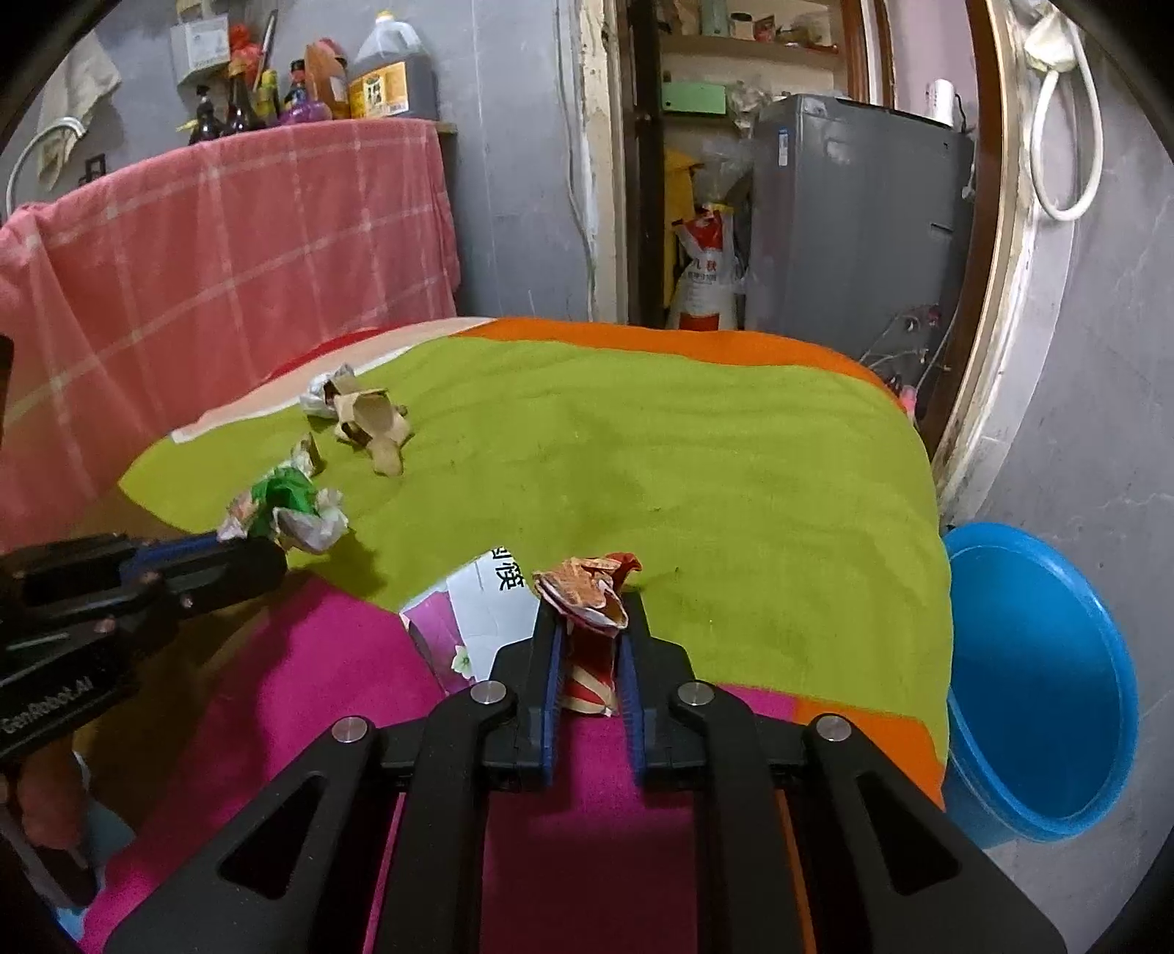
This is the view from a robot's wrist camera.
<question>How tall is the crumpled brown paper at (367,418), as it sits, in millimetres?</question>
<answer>30 millimeters</answer>
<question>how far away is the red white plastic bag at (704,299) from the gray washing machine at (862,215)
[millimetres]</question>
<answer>749 millimeters</answer>
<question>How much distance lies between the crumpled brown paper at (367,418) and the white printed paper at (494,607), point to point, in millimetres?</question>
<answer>154 millimeters</answer>
